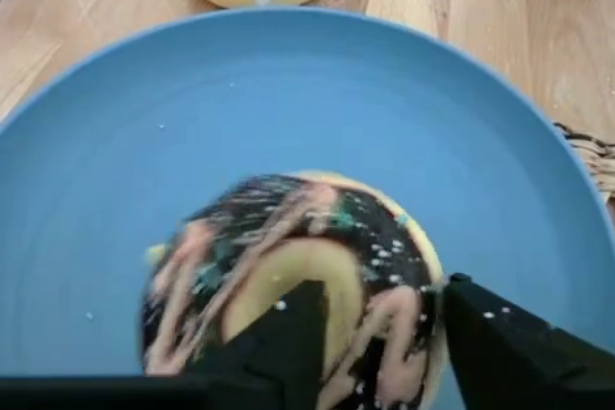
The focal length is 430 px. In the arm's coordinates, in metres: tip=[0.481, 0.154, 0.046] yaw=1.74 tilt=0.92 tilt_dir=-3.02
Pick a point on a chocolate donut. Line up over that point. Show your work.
Chocolate donut: pixel (387, 257)
Where the gripper would land: (387, 292)
Offset right in the picture ≈ -0.001 m
Offset up in the picture ≈ 0.003 m
Picture right, in the arm's axes = (cos(yaw), sin(yaw)) = (cos(1.74), sin(1.74)) = (-0.168, 0.986)
Picture up, in the arm's axes = (-sin(yaw), cos(yaw)) = (-0.986, -0.168)
Move = offset right × picture right + offset up × picture up = -0.001 × (-0.168, 0.986) + 0.003 × (-0.986, -0.168) = (-0.003, -0.001) m
Goal = tip + move = (0.481, 0.154) + (-0.003, -0.001) = (0.478, 0.153) m
Length of the move = √((-0.003)² + (-0.001)²) = 0.003 m
Lined up already (within 0.02 m)? 0.003 < 0.02, so yes
